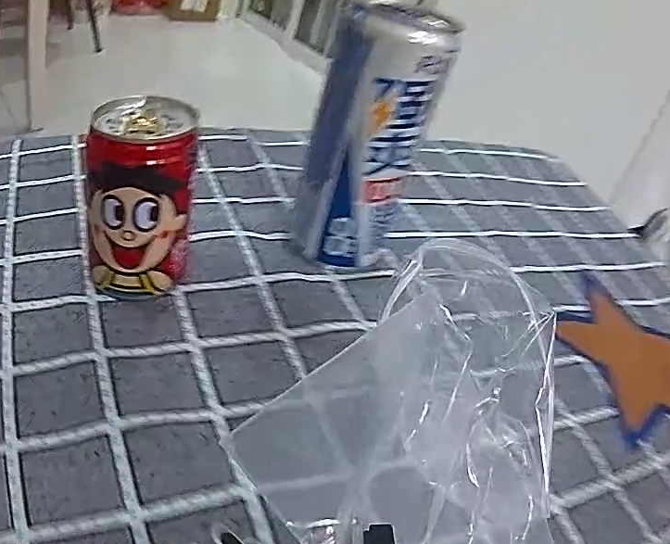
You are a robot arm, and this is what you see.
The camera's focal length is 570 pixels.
[request] How far does the point at 287,59 lie from the point of view of this shot, in centimetres?
[reply] The point at 287,59 has a depth from the camera of 239 cm.
[request] State how much farther from the camera the point at 573,37 is than the point at 125,440. Use centimetres.
[reply] Subtracting the depth of the point at 125,440 from that of the point at 573,37 gives 117 cm.
[request] Along the viewing direction, how far away is the point at 361,222, in centimetres?
[reply] The distance from the camera to the point at 361,222 comes out to 30 cm.
[request] the point at 94,261 further from lens than the point at 622,155
Write 1 for yes and 0 for no.
[reply] 0
[request] Any idea how far the point at 573,37 is from the point at 94,261, in centimetres?
[reply] The distance of the point at 573,37 from the point at 94,261 is about 149 cm.
[request] How much distance separates the camera from the point at 486,36, in centimetres?
[reply] From where the picture was taken, the point at 486,36 is about 160 cm away.
[request] how far apart the point at 486,36 and the point at 622,155
Use centimetres.
[reply] The distance separating the point at 486,36 and the point at 622,155 is roughly 55 cm.
